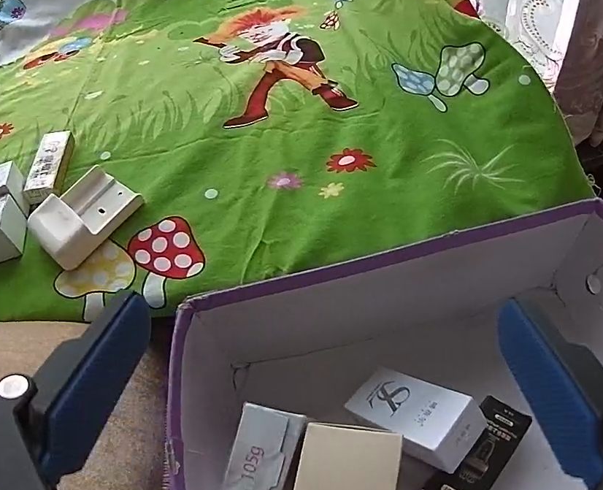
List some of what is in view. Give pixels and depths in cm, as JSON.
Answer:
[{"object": "purple cardboard box", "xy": [391, 266], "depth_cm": 27.8}, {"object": "white carton", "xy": [412, 416], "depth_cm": 26.2}, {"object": "silver carton", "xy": [257, 464], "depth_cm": 22.5}, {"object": "beige carton", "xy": [347, 472], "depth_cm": 21.2}, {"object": "black packet", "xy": [478, 456], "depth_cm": 25.5}]

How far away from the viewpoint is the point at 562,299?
0.346 metres

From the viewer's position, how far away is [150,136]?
380 millimetres

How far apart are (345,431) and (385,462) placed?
0.028m

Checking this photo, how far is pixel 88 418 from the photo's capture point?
0.080 m

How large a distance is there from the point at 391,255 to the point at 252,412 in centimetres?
12.5

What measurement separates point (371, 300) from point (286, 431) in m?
0.110

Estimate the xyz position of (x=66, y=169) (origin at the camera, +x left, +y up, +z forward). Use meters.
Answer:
(0.212, 0.060, 0.361)

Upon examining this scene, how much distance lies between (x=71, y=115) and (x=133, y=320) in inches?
15.97

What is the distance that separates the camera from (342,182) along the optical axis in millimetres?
319

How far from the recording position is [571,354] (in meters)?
0.082

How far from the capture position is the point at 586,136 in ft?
3.104

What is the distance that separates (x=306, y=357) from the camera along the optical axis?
1.133 feet

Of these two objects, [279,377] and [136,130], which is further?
[136,130]

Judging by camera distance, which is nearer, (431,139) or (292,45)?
(431,139)

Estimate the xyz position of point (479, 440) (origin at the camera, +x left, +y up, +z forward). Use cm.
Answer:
(-11.3, -13.4, 26.1)

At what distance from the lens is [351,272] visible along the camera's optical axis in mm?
275

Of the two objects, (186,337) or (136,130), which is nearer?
(186,337)
